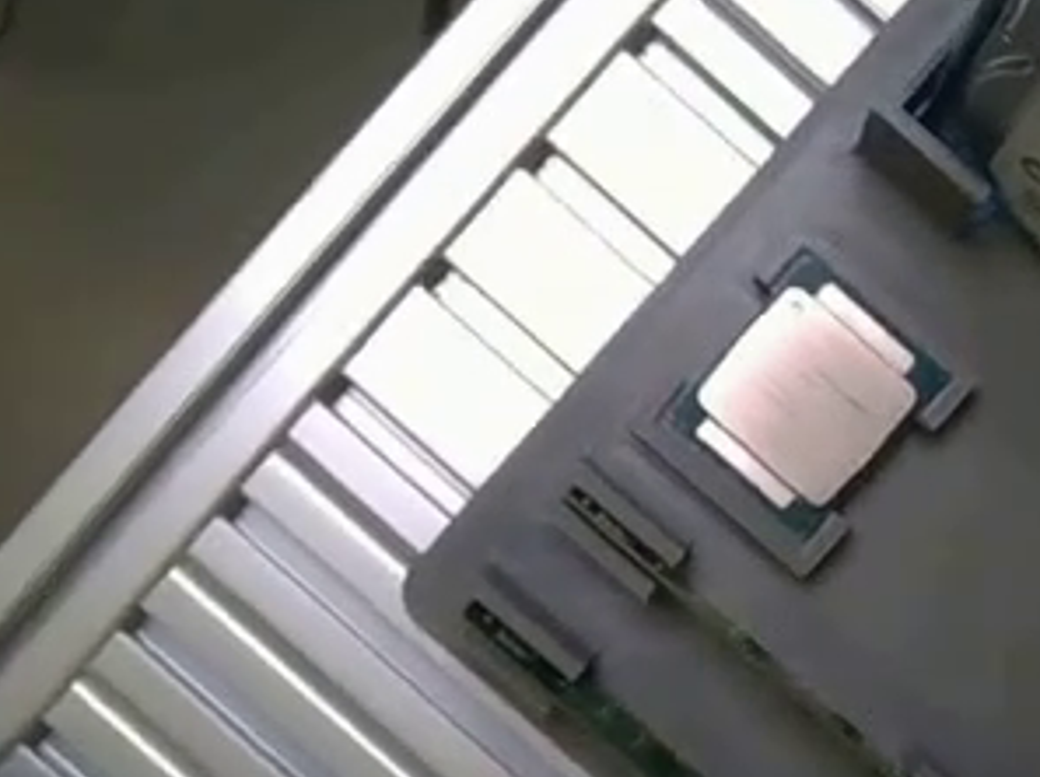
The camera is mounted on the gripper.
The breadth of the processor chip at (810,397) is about 4.9 centimeters.
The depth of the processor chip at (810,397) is 33.1 centimeters.
